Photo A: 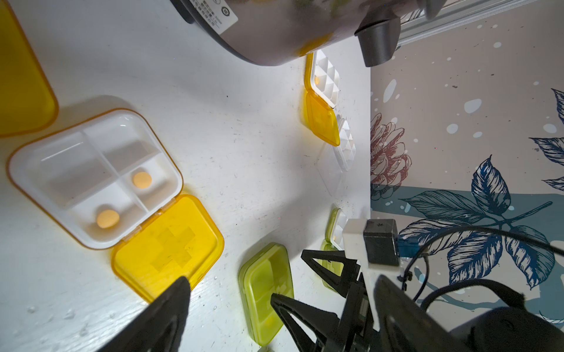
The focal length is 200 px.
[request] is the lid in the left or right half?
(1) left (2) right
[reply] 1
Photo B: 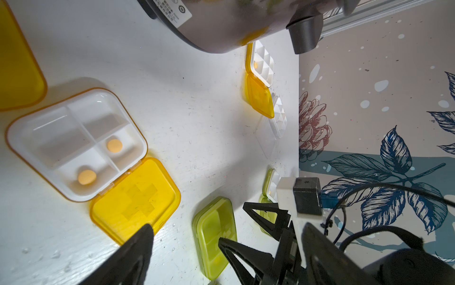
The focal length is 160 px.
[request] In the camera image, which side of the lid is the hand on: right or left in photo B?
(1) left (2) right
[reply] 2
